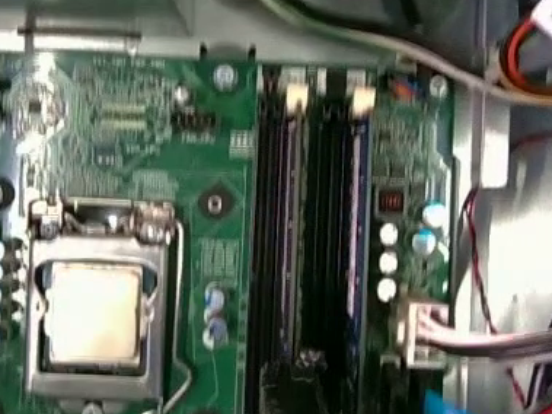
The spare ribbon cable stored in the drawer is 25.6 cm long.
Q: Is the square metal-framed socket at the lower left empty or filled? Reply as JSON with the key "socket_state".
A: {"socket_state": "filled"}
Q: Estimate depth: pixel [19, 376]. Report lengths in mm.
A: about 198 millimeters
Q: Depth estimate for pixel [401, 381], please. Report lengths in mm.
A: about 191 millimeters
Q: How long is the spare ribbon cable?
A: 25.6 cm
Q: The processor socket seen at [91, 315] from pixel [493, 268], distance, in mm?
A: about 143 millimeters
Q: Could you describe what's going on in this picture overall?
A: This is a view into an open computer case, with a green circuit board fixed inside it. A chip sits in a metal frame at the lower left, with memory sticks in long dark slots to its right. Cables run across the top and the right side over bare metal.
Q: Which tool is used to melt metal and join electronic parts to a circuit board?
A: A soldering iron
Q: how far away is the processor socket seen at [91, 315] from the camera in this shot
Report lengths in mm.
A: about 192 millimeters
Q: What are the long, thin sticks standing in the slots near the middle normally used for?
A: They are memory modules, which hold data the computer is working with while it runs.
